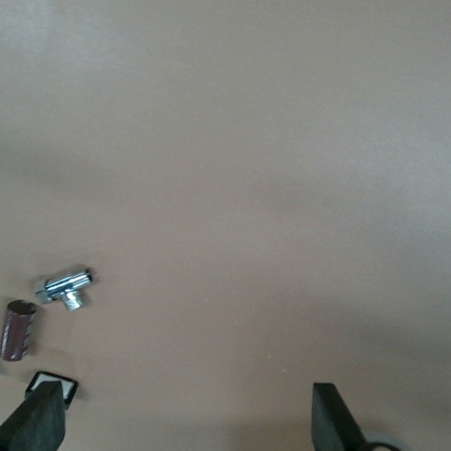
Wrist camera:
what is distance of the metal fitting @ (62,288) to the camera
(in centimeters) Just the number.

43.7

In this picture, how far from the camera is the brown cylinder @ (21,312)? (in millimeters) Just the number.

443

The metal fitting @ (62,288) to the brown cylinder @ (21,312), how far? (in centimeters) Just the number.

5.3

